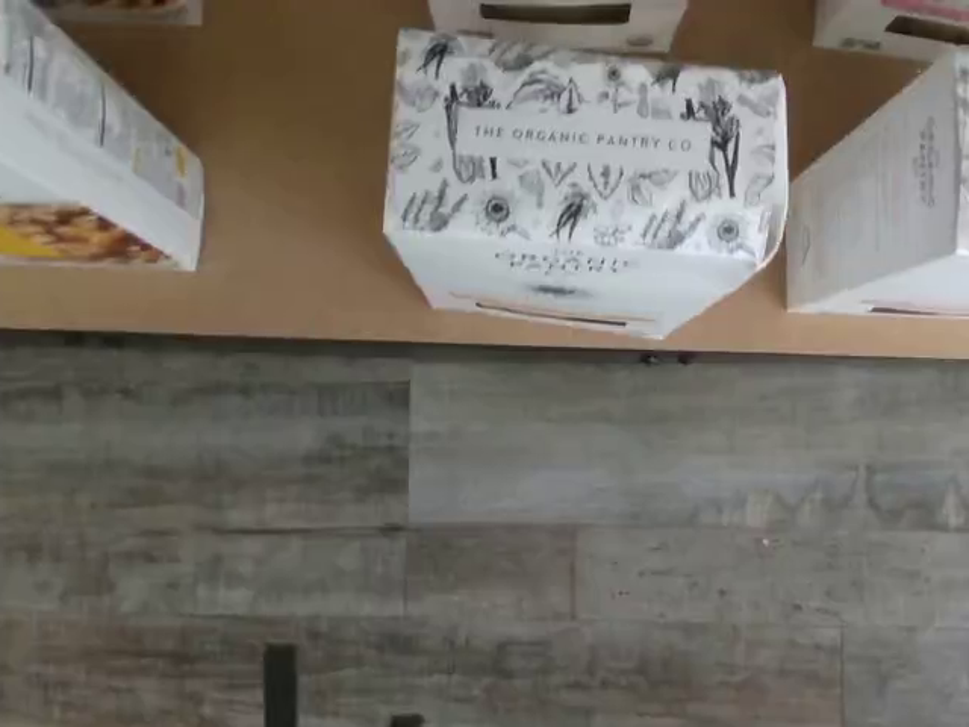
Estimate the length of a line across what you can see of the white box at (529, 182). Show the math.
Actual size: about 12.1 cm
Edge pixels: (390, 166), (784, 213)
Size in the image = sqrt((784 - 390)^2 + (213 - 166)^2) = 397 px
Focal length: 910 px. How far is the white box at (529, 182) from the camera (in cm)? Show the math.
Distance from the camera = focal length * actual size / size in the image = 910 * 12.1 / 397 = 27.7 cm
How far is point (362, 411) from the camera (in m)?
0.534
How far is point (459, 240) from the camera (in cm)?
28.6
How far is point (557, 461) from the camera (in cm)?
52.9
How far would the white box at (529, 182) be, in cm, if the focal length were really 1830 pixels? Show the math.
Distance from the camera = focal length * actual size / size in the image = 1830 * 12.1 / 397 = 55.8 cm
